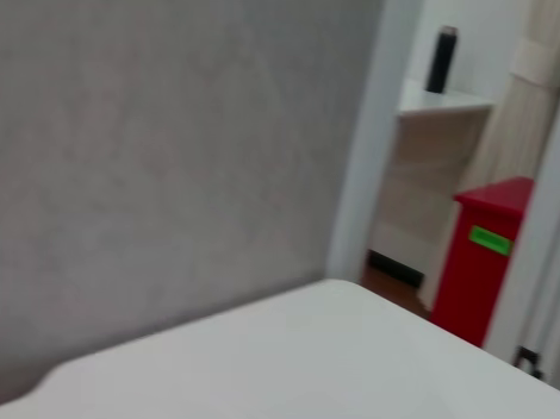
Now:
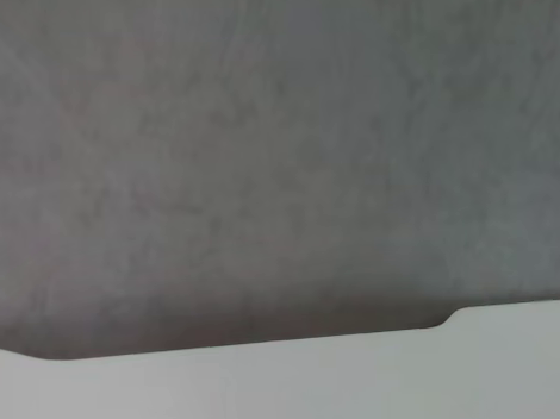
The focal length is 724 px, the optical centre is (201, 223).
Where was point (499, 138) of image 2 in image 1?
[52, 191]
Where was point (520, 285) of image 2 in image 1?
[118, 325]
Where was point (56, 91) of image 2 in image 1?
out of view
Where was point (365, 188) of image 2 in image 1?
out of view
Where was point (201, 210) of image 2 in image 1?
out of view
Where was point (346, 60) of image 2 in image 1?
out of view
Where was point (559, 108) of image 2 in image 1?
[109, 152]
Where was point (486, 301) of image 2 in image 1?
[86, 349]
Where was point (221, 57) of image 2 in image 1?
out of view
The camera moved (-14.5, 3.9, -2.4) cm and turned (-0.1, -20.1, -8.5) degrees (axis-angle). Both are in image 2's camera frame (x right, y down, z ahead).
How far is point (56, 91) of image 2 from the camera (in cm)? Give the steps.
Same point in image 1: out of view, so can't triangulate
Depth ≈ 42.1 cm
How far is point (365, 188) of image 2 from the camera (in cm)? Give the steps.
Same point in image 1: out of view, so can't triangulate
Depth ≈ 53.7 cm
